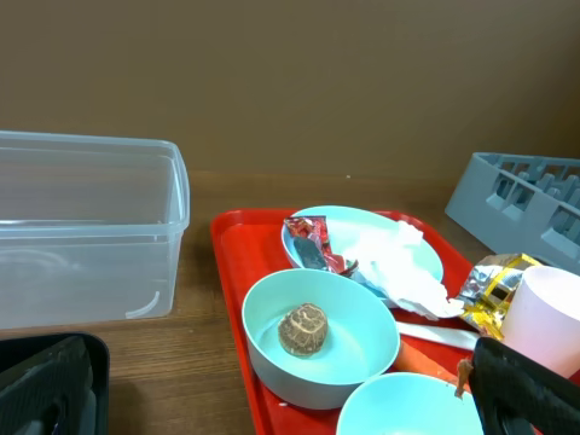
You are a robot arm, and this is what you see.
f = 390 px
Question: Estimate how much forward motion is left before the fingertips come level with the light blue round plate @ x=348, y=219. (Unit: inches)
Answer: About 15.5 in.

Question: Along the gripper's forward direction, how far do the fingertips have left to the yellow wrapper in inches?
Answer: About 9.3 in.

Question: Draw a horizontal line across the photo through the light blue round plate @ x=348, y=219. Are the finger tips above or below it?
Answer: Below.

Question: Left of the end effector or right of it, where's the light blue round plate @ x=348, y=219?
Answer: Right.

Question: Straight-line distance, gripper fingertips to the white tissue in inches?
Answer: About 11.0 in.

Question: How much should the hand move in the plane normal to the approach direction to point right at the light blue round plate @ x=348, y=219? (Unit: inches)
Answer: 3.4 in to the right and 6.1 in down.

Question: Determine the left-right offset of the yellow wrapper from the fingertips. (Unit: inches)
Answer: 7.8 in to the right.

